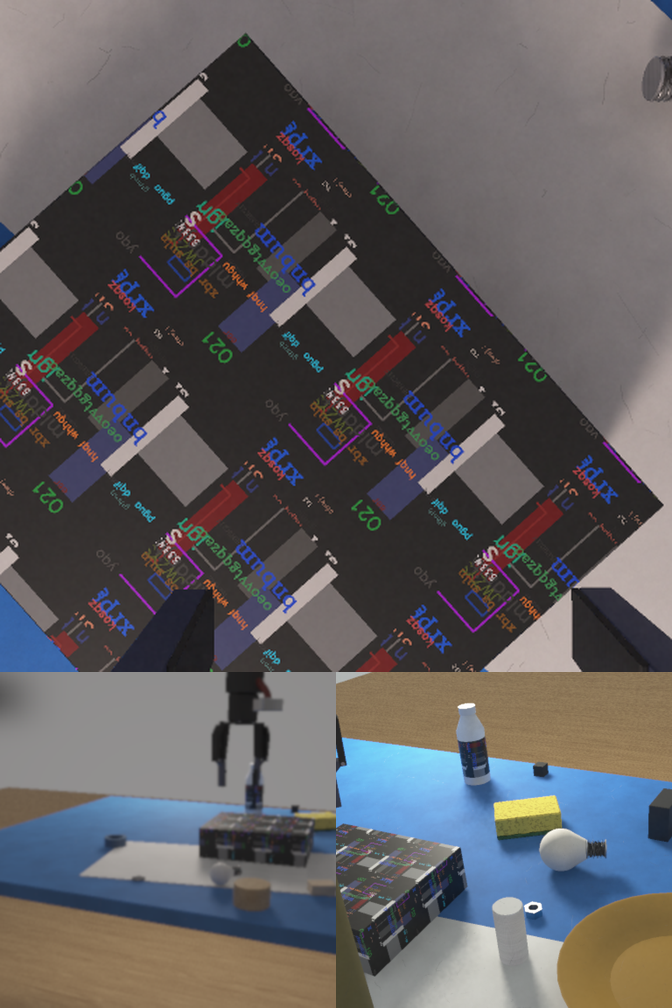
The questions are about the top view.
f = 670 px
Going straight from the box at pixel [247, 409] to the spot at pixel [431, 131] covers 14.3cm.
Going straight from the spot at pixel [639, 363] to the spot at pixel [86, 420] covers 21.7cm.
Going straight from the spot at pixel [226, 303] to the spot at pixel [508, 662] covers 19.1cm.
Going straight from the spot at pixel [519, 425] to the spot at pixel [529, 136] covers 13.0cm.
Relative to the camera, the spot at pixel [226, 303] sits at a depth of 21.6cm.
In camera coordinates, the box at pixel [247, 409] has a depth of 21.6cm.
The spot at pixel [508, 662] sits 27.9cm from the camera.
